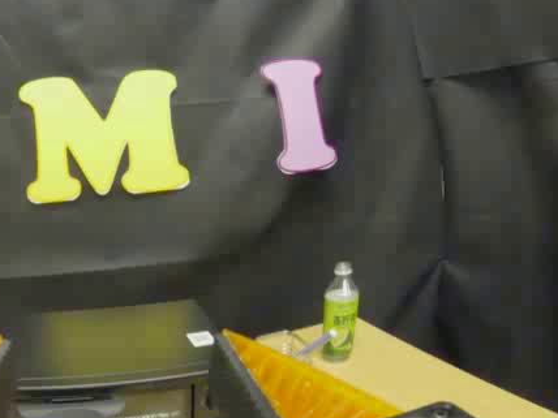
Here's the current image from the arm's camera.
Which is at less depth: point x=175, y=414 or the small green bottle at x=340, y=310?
Point x=175, y=414.
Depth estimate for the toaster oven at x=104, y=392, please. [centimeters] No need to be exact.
38 centimeters.
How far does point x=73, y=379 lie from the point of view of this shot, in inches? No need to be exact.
15 inches.
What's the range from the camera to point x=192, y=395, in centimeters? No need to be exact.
42 centimeters.
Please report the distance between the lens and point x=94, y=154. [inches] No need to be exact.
34 inches.
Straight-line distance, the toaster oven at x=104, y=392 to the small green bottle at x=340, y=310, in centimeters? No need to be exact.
46 centimeters.
